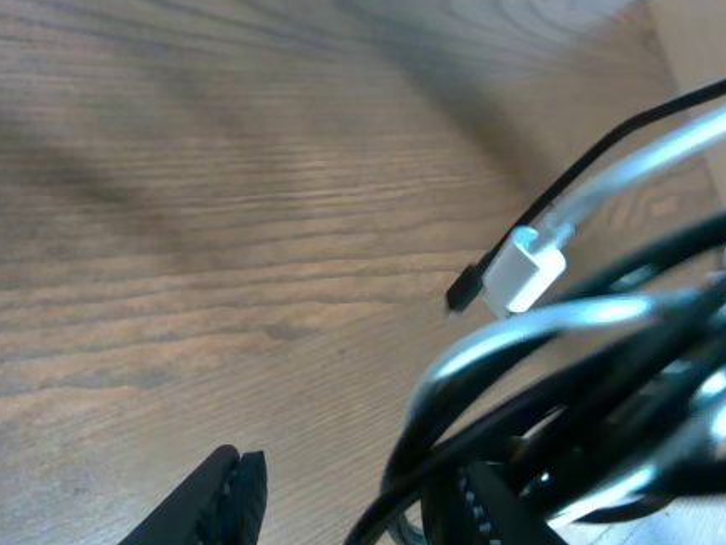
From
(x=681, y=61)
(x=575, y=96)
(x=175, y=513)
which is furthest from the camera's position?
(x=681, y=61)

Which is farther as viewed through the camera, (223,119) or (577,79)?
(577,79)

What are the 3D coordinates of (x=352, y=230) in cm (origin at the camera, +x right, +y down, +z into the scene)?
(-0.7, -2.9, 38.2)

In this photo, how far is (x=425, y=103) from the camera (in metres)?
0.47

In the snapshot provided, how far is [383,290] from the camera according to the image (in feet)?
1.26

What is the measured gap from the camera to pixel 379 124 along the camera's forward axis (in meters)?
0.43

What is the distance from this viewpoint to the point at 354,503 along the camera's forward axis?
0.33m

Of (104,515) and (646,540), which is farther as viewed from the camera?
(646,540)

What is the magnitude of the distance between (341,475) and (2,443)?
180mm

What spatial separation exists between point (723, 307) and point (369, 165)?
0.33 metres

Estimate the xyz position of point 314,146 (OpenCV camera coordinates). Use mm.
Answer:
(-34, -87, 380)

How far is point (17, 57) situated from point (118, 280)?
0.12 metres

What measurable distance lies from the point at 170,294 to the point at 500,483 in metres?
0.25

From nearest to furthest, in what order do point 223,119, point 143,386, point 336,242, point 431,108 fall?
point 143,386 < point 223,119 < point 336,242 < point 431,108

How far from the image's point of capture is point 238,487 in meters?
0.09

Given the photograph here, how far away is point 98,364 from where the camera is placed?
257 mm

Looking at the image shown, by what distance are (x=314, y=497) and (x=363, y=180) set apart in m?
0.22

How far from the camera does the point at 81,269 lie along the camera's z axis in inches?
10.40

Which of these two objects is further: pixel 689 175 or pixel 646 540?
pixel 689 175

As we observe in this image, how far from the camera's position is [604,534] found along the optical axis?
0.47 meters

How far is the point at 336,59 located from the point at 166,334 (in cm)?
25.0

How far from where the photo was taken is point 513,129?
0.55 meters

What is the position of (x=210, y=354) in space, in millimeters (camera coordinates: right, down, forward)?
(-83, 45, 294)
